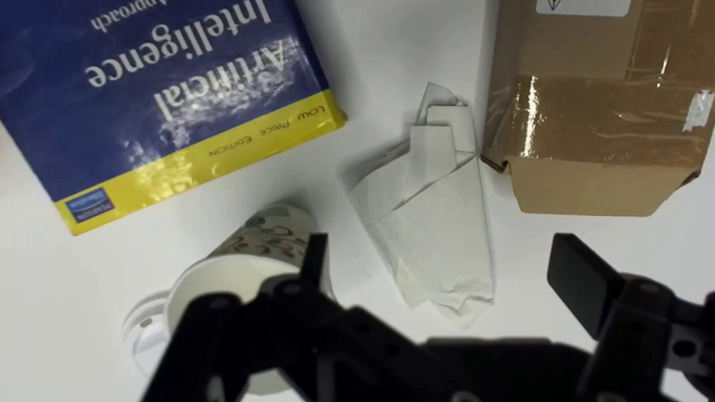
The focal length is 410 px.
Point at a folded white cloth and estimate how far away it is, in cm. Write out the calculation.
Position in the image: (441, 223)
Opposite edges: (358, 215), (483, 197)
Span in pixels = √((483 − 358)² + (215 − 197)²) = 126 px
True span ≈ 9.7 cm
Depth = focal length × true span / span in pixels = 410 × 9.7 / 126 = 31.6 cm
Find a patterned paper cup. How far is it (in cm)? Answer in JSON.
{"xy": [246, 268], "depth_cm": 20.1}
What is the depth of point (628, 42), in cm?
23.7
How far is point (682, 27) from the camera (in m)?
0.23
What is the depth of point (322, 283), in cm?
13.0
